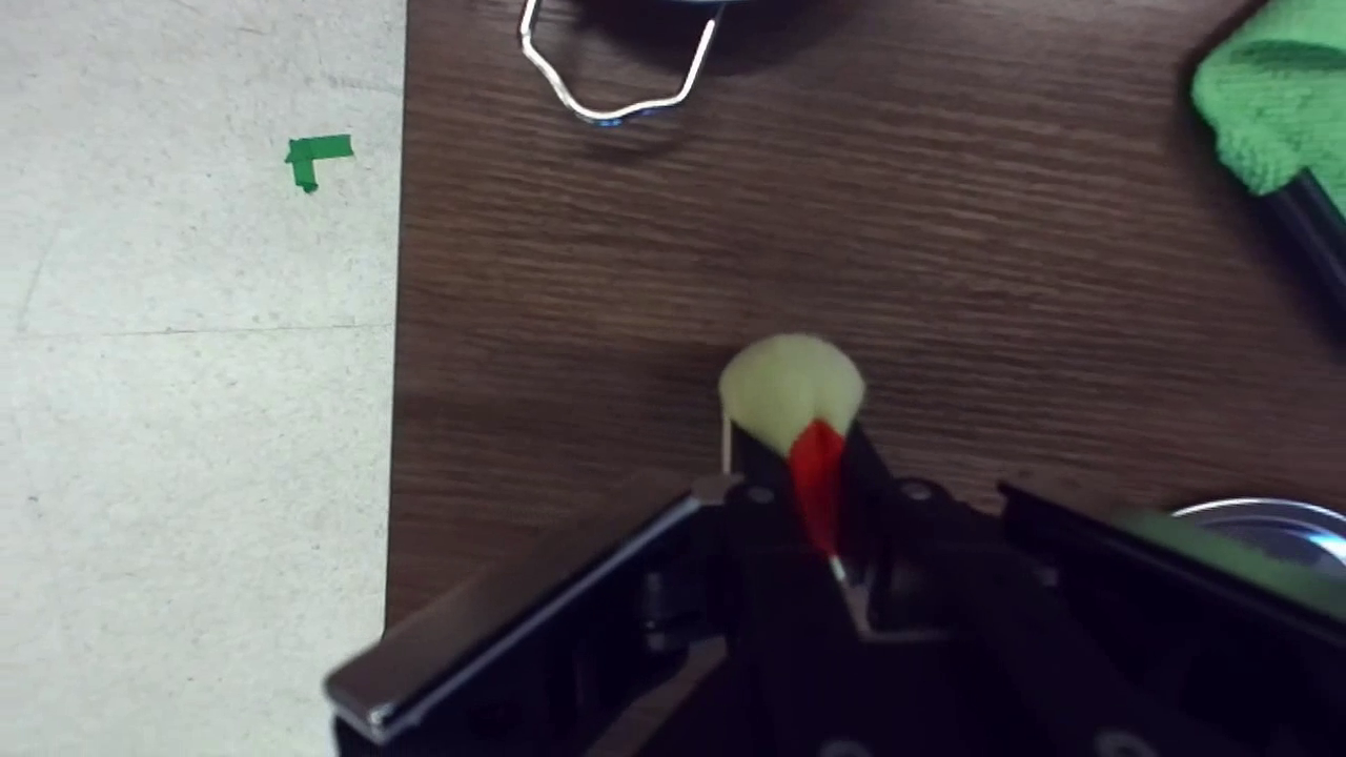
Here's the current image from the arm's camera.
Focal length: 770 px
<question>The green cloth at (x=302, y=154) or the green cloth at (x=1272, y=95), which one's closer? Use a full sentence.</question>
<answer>Of the two, the green cloth at (x=1272, y=95) and the green cloth at (x=302, y=154), the one nearest the camera is the green cloth at (x=1272, y=95).</answer>
